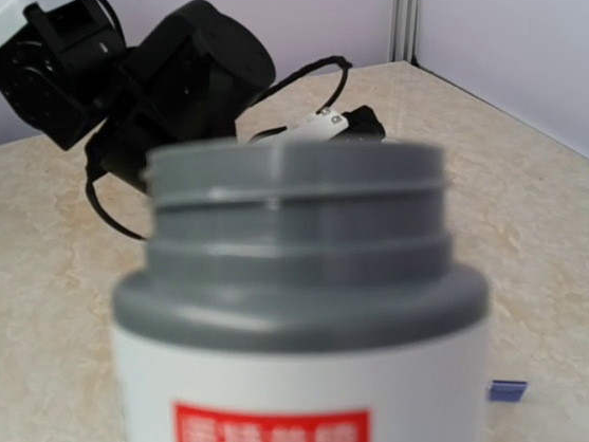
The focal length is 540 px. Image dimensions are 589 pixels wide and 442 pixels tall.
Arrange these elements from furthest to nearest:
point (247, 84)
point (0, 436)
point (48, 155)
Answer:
1. point (48, 155)
2. point (0, 436)
3. point (247, 84)

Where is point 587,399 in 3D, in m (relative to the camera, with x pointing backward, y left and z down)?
(-0.333, -0.201, 0.122)

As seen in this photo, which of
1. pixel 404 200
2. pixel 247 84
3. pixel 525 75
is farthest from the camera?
pixel 525 75

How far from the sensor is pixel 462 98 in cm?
75.5

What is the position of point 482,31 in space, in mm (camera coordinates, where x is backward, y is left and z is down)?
(-765, -284, -287)

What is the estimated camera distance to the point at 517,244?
474 mm

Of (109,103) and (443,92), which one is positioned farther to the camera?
(443,92)

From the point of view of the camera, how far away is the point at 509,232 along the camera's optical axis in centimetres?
48.9

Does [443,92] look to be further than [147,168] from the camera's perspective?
Yes

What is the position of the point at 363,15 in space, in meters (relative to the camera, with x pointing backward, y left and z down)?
(-0.877, -0.116, -0.348)

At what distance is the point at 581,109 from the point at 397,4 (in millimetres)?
388

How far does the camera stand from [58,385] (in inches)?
13.77

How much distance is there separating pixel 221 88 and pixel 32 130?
0.55m

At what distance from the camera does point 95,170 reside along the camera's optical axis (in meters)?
0.34

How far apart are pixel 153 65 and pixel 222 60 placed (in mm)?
43

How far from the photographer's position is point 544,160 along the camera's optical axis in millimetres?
604

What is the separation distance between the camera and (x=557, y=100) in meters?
0.67

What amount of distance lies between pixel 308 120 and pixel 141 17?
1.487 feet

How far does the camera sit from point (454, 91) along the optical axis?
0.78 metres

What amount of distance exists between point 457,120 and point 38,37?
547 millimetres

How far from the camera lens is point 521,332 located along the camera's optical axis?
38.6 centimetres

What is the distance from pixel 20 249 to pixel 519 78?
26.45 inches

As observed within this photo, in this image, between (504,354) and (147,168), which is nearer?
(147,168)
